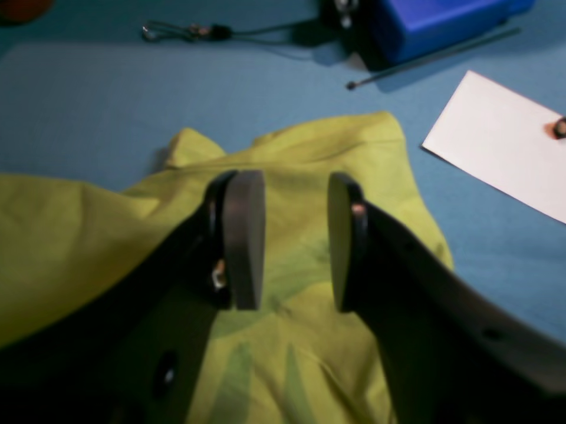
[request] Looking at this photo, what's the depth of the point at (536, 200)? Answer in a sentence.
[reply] The estimated depth of the point at (536, 200) from the camera is 0.222 metres.
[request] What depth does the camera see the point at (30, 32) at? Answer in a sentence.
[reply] The estimated depth of the point at (30, 32) from the camera is 0.285 metres.
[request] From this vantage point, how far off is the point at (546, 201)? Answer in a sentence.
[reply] Along the camera's viewing axis, the point at (546, 201) is 0.222 metres out.
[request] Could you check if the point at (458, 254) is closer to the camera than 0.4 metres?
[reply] yes
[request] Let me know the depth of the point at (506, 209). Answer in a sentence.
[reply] The photo places the point at (506, 209) at a depth of 0.222 metres.
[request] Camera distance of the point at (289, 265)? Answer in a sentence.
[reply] From the lens, the point at (289, 265) is about 0.212 metres away.
